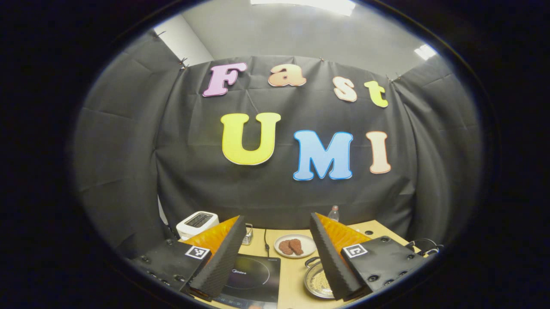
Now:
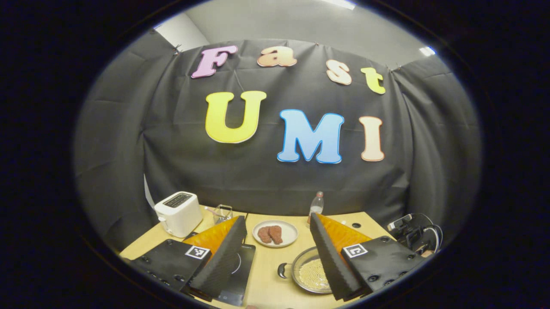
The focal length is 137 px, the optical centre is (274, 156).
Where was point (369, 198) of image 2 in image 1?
[379, 207]
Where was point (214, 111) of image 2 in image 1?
[230, 133]
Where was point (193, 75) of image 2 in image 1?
[204, 94]
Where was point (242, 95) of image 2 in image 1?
[257, 117]
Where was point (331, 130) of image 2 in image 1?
[342, 148]
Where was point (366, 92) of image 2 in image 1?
[371, 107]
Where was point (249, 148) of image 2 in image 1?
[266, 169]
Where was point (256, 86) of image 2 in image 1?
[270, 106]
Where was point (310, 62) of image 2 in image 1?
[318, 80]
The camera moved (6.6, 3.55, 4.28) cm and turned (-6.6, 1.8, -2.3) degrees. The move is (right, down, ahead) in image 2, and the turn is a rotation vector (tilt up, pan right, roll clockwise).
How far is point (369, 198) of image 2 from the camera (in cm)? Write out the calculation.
In image 1: (379, 207)
Lens distortion: too large to triangulate
Depth ≈ 71.8 cm
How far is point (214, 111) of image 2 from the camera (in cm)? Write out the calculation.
In image 1: (230, 133)
Lens distortion: too large to triangulate
Depth ≈ 67.6 cm
